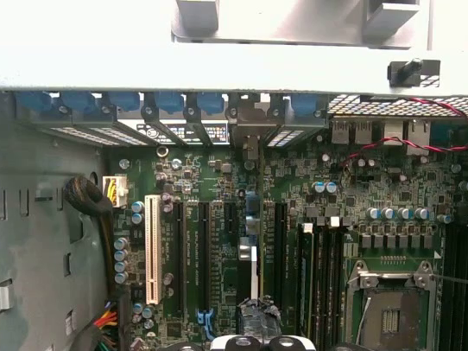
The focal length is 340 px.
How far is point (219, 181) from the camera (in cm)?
27.5
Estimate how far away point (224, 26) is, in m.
0.28
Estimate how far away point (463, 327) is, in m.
0.29
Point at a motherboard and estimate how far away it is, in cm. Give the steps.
Position in the image: (324, 228)
Opposite edges: (114, 235), (446, 249)
Apparent size = √((446 − 114)² + (249 − 235)²) = 332 px
Physical size ≈ 27.6 cm
Distance from the camera = focal length × physical size / apparent size = 340 × 27.6 / 332 = 28.3 cm
